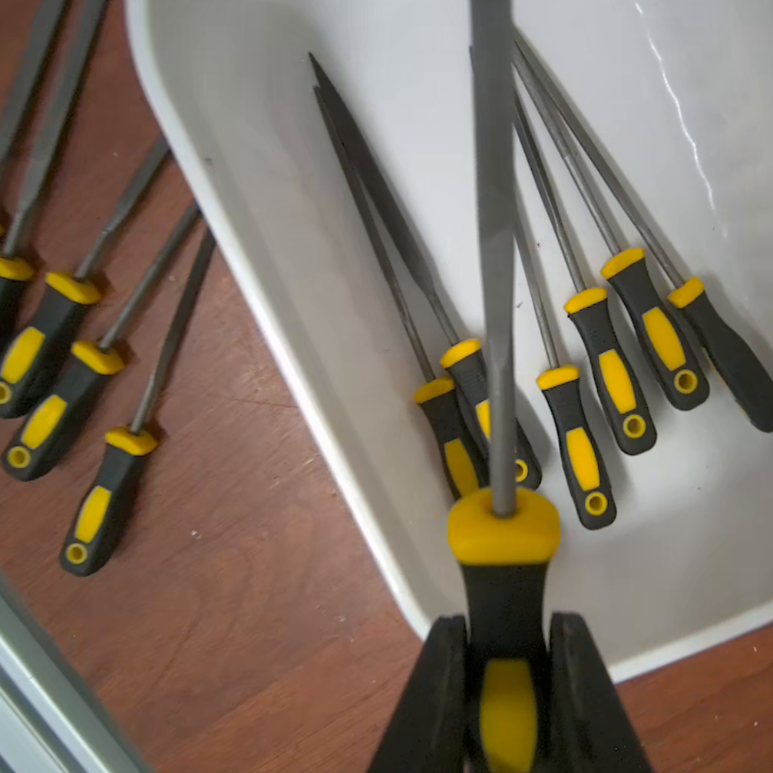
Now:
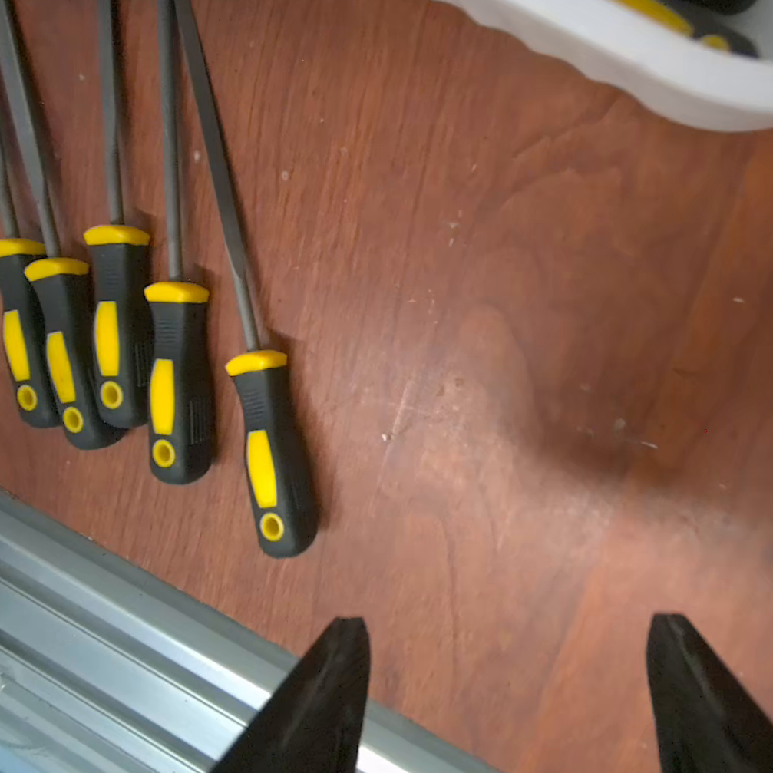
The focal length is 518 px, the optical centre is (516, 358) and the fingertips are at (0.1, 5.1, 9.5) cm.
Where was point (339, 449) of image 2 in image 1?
[154, 520]
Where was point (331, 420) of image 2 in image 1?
[162, 500]
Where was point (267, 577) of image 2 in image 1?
[47, 565]
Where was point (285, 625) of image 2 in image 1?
[40, 597]
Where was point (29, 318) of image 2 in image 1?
out of view
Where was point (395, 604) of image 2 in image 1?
[135, 630]
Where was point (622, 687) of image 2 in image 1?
[254, 751]
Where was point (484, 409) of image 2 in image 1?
[271, 560]
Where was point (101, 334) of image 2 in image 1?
[18, 349]
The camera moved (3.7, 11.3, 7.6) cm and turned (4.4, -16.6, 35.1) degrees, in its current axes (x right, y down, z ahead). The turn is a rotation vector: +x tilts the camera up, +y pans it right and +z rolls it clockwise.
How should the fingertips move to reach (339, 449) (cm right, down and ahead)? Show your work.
Match in image 1: (154, 520)
Lens distortion: small
With the camera's turn undone = (154, 520) rotated by (-4.4, 16.6, -35.1) degrees = (477, 667)
Parallax in y = 667 - 449 = 218 px
Pixels from centre = 667 - 358 = 309 px
Depth = (focal length * move down - pixels from centre * move ahead) / parallax = (518 * 11.3 - 309 * 7.6) / 218 = (5853.4 - 2348.4) / 218 = 3505 / 218 = 16.1 cm
Right of the camera = (x - centre x) * depth / focal length = (339 - 516) * 16.1 / 518 = -5.5 cm
Down from the camera = (y - centre y) * depth / focal length = (449 - 358) * 16.1 / 518 = 2.8 cm
From the fingertips = (right, down, depth) - fingertips = (-5.5, 2.8, 16.1) - (0.1, 5.1, 9.5) = (-5.6, -2.3, 6.6) cm
Between the fingers? no
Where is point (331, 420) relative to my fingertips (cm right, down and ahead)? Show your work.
Match in image 1: (162, 500)
Lens distortion: small
With the camera's turn undone = (162, 500) rotated by (-4.4, 16.6, -35.1) degrees = (473, 647)
Parallax in y = 647 - 420 = 227 px
Pixels from centre = 647 - 358 = 289 px
Depth = (focal length * move down - pixels from centre * move ahead) / parallax = (518 * 11.3 - 289 * 7.6) / 227 = (5853.4 - 2196.4) / 227 = 3657 / 227 = 16.1 cm
Right of the camera = (x - centre x) * depth / focal length = (331 - 516) * 16.1 / 518 = -5.8 cm
Down from the camera = (y - centre y) * depth / focal length = (420 - 358) * 16.1 / 518 = 1.9 cm
From the fingertips = (right, down, depth) - fingertips = (-5.8, 1.9, 16.1) - (0.1, 5.1, 9.5) = (-5.9, -3.2, 6.6) cm
Between the fingers? no
